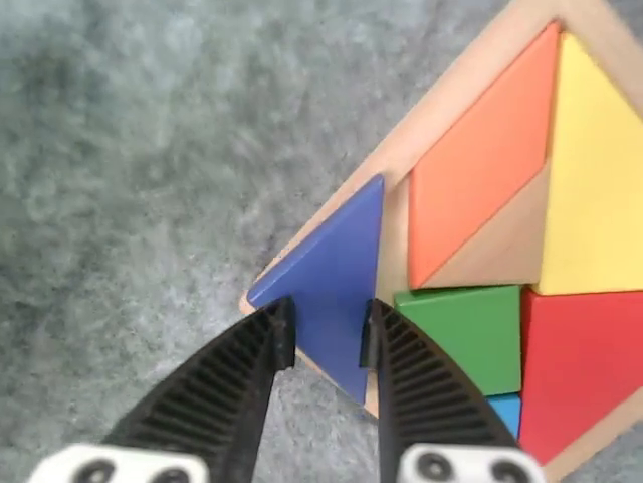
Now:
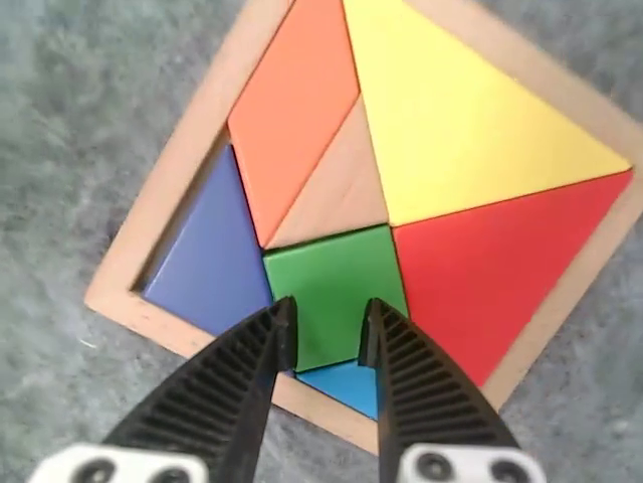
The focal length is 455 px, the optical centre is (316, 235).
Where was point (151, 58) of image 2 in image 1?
[352, 88]
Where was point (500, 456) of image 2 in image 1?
on the gripper
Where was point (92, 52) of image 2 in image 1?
[301, 72]
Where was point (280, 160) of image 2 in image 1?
[456, 212]
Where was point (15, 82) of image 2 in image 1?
[214, 85]
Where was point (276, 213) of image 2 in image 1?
[437, 260]
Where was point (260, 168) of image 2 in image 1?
[435, 216]
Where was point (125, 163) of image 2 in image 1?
[301, 183]
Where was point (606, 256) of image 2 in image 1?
out of view
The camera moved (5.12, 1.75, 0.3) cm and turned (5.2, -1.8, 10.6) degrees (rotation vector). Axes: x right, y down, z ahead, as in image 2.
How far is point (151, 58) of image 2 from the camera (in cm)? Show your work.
In image 1: (352, 88)
Lens distortion: small
Corrected for the turn = (352, 88) rotated by (-5.2, 1.8, -10.6) degrees = (342, 127)
Parallax in x = 342 - 151 = 191 px
Pixels from centre = 342 - 316 = 26 px
Depth = (focal length × move right - pixels from centre × move ahead) / parallax = (455 × 5.12 - 26 × 0.3) / 191 = (2329.6 - 7.8) / 191 = 2321.8 / 191 = 12.2 cm
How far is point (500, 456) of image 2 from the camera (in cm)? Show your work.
In image 1: it moves with the camera, so can't triangulate
Depth by eye ≈ 7.5 cm
